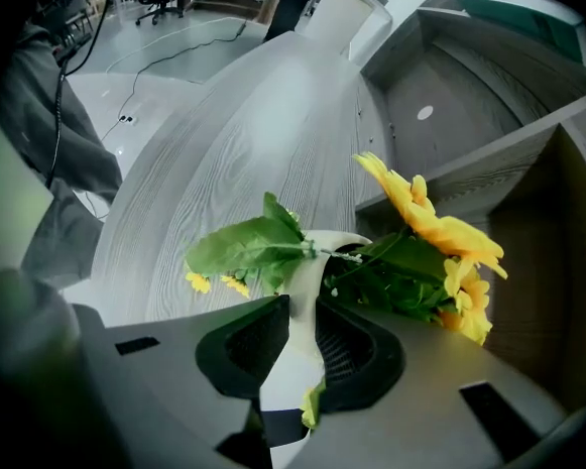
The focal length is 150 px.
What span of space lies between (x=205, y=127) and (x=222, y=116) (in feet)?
0.09

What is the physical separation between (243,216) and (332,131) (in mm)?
201

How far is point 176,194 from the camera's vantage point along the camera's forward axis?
0.425 feet

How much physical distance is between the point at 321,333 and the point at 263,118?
9.72 inches

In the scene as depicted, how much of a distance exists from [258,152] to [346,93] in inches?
12.09

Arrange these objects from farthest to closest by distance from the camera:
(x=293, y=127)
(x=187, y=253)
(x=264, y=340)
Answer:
(x=293, y=127)
(x=187, y=253)
(x=264, y=340)

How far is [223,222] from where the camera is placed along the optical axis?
14.2 cm

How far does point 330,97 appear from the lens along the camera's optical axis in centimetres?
23.7

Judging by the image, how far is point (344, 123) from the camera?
233mm

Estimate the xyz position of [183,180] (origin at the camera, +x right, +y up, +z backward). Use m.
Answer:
(-0.113, 0.054, -0.133)

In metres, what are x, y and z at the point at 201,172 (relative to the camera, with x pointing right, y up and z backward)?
(-0.097, 0.063, -0.140)

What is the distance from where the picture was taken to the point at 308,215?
0.572ft

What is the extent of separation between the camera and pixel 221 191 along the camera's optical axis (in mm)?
145

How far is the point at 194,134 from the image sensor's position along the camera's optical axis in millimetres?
142

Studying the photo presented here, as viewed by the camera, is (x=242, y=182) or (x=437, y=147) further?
(x=437, y=147)

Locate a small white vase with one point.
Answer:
[310, 271]

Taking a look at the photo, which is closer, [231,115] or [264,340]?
[264,340]

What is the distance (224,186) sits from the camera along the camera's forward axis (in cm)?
14.7
